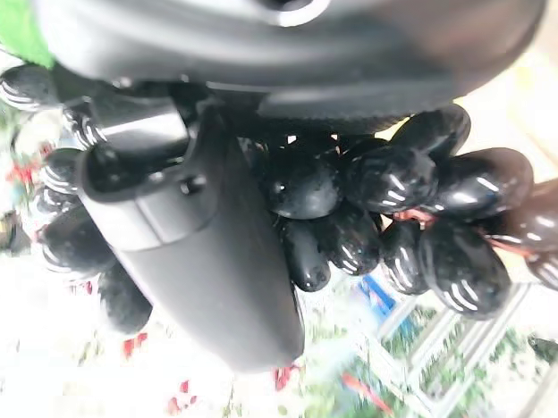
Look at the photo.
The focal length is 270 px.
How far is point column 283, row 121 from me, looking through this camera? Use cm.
6.8 centimeters
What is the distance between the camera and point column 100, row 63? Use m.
0.048 meters
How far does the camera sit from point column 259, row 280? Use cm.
7.9 centimeters
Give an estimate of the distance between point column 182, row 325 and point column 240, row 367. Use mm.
31 millimeters
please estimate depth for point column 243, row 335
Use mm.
82 millimeters
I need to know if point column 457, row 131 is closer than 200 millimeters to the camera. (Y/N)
Y
